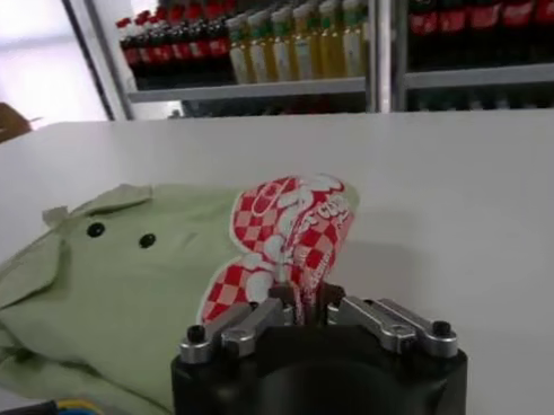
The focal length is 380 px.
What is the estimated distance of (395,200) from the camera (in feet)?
1.130

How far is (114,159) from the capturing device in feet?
2.001

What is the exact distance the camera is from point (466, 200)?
32.1 centimetres

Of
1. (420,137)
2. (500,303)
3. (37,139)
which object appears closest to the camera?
(500,303)

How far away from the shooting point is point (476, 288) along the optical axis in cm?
24.0

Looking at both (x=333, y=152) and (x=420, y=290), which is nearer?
(x=420, y=290)

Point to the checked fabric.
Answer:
[293,230]

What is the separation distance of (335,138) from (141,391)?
0.375 m

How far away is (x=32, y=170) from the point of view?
2.126 feet

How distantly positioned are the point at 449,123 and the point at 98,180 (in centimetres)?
48.1

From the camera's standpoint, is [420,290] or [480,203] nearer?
[420,290]

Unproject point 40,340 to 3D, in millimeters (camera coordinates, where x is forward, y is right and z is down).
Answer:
(255, -157, 88)

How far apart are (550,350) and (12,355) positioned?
1.107ft

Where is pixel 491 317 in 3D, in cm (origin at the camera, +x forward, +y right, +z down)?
(21.9, 13.1, 6.7)

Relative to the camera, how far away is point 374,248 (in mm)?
295

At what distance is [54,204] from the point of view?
0.505 m

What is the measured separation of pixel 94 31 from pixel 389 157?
1.176 metres

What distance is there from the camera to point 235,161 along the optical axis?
503 millimetres
